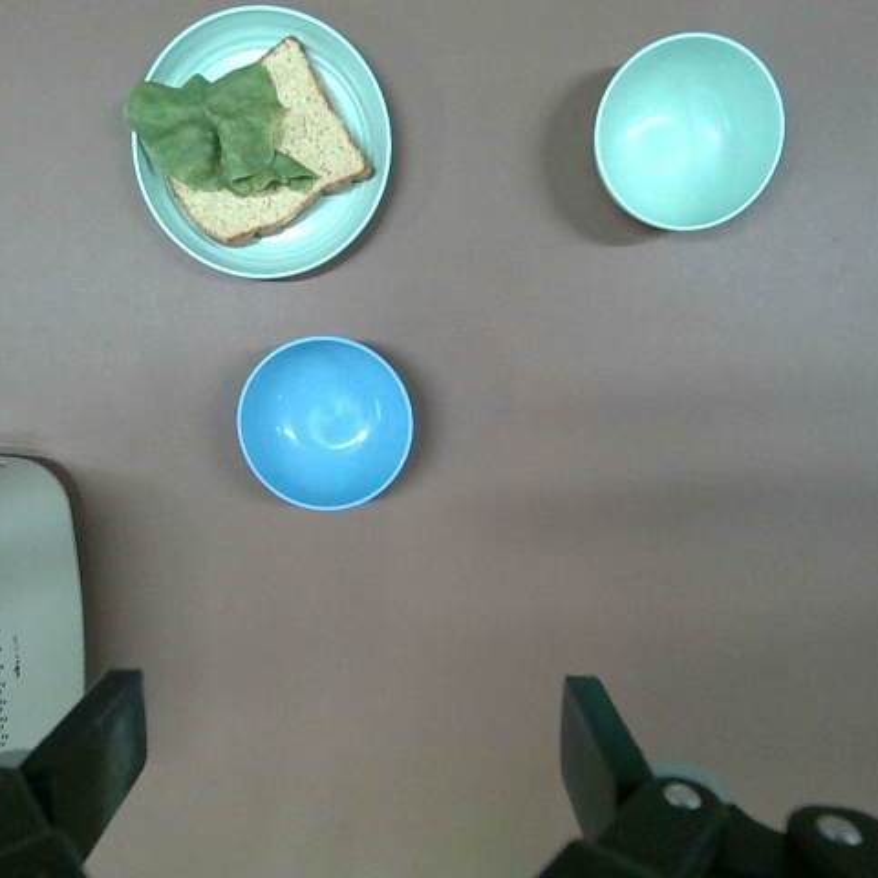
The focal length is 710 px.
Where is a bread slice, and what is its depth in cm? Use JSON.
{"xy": [313, 136], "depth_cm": 53.7}
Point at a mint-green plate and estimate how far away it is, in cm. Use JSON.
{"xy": [233, 37], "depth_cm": 53.9}
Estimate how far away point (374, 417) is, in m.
0.581
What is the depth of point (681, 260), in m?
0.568
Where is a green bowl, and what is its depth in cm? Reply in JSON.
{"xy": [688, 138], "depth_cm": 54.5}
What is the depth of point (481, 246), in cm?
57.1
